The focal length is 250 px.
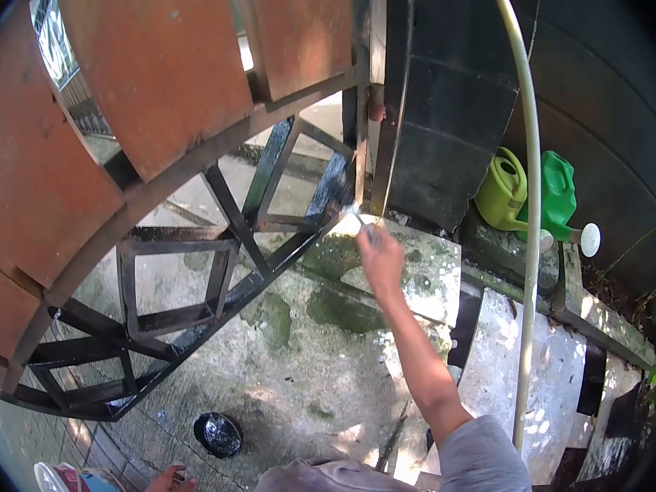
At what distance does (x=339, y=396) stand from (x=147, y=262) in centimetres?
80.2

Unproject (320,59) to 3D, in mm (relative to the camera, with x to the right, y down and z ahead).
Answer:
(-8, -233, 253)

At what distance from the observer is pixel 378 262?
0.416 meters

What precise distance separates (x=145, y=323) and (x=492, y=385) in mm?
865

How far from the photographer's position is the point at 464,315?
94.3cm

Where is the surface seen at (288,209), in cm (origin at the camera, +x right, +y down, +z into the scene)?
(-11.5, -10.7, 72.2)

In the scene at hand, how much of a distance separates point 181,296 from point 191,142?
635 mm

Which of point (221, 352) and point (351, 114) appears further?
point (221, 352)

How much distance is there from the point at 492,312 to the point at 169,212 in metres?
1.197

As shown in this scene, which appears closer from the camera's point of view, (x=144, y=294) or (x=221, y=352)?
(x=221, y=352)

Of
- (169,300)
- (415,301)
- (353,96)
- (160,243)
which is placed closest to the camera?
(160,243)

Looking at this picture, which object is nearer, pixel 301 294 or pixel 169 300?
pixel 301 294

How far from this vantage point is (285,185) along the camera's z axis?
751mm

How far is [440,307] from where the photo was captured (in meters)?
0.562

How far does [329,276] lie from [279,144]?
390 millimetres

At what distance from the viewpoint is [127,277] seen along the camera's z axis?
0.768ft

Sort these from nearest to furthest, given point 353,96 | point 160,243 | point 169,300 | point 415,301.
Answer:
point 160,243 < point 353,96 < point 415,301 < point 169,300

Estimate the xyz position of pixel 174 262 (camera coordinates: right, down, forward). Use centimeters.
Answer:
(-51.3, 5.6, 72.8)

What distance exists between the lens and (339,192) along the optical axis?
0.496m

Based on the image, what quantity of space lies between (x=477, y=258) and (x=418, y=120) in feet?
1.704

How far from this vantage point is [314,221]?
529mm

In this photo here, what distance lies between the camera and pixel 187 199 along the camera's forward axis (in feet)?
2.627

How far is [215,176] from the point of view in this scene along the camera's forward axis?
0.885ft
